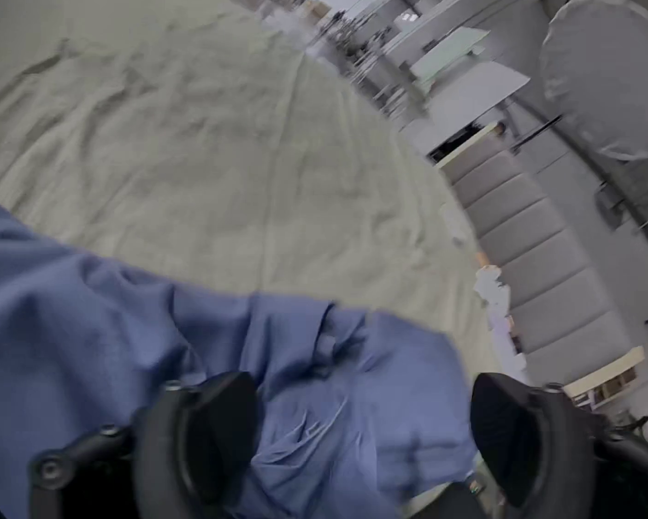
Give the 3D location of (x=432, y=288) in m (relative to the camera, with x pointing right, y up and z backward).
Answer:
(0.181, -0.049, -0.411)

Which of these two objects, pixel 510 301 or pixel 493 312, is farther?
pixel 510 301

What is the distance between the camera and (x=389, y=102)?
3.869 meters

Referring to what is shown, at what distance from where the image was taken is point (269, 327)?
0.155 m

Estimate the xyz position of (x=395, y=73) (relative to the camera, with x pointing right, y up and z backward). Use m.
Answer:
(0.808, 2.335, -2.654)

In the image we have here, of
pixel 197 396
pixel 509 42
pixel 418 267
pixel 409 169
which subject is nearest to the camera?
pixel 197 396

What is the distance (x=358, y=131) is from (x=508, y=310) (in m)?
0.734

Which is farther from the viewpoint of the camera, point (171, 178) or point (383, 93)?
point (383, 93)

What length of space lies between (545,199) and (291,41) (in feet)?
3.449

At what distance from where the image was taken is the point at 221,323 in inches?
5.49

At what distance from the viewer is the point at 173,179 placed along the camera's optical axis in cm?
17.3

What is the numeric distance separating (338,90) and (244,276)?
688 millimetres

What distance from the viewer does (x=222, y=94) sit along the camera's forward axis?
26.1 cm

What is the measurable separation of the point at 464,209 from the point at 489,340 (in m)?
0.667

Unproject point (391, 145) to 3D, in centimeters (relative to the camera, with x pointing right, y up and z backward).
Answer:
(19.6, 34.9, -73.0)

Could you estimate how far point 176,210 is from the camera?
0.166m

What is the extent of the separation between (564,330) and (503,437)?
33.90 inches

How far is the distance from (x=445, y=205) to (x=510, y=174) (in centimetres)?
36.5

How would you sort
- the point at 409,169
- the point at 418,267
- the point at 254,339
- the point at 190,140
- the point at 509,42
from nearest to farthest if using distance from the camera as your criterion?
the point at 254,339, the point at 190,140, the point at 418,267, the point at 409,169, the point at 509,42

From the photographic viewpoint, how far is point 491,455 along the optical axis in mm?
65

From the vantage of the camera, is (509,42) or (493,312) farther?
(509,42)

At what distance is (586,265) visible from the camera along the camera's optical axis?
55.1cm

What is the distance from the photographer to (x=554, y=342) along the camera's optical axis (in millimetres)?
576
